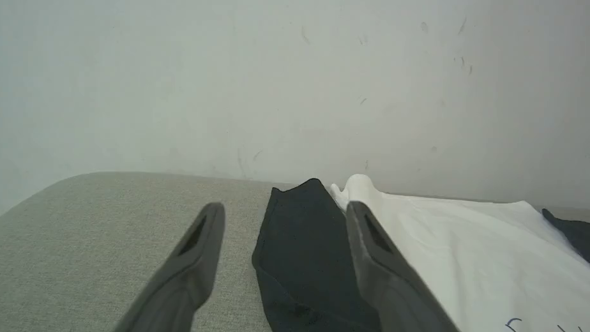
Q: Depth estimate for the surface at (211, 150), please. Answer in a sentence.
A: Seen from the camera, the surface at (211, 150) lies at a depth of 66 cm.
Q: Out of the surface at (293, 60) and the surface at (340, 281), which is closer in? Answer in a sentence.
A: Between the surface at (340, 281) and the surface at (293, 60), the nearer to the camera turns out to be the surface at (340, 281).
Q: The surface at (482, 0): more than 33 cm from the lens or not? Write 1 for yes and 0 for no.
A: 1
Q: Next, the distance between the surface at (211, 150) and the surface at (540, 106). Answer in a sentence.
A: The vector from the surface at (211, 150) to the surface at (540, 106) has a length of 64 cm.
